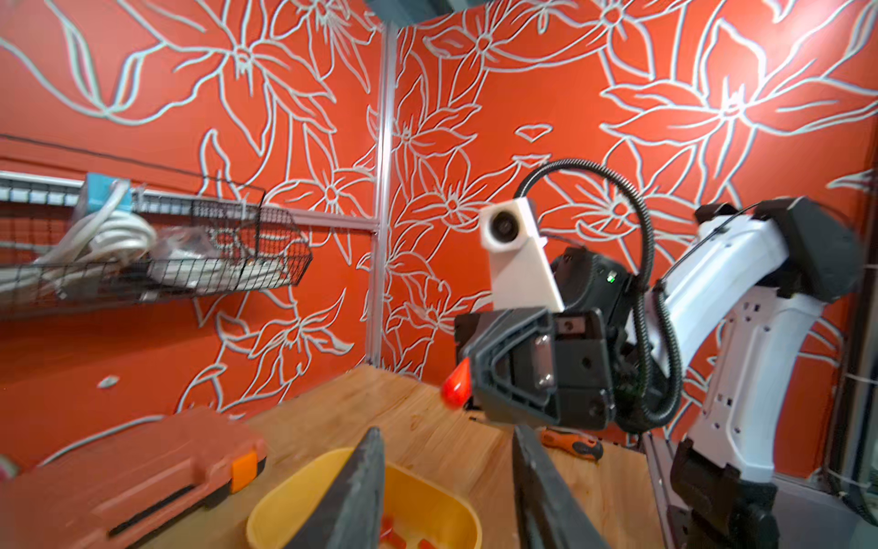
Depth of the yellow tray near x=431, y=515 from the viewer?
0.39 m
can u tell if the yellow tray is left or right of gripper
left
As viewed from the wrist camera, by how much is the yellow tray above or below the gripper's line?
down: 0.35 m
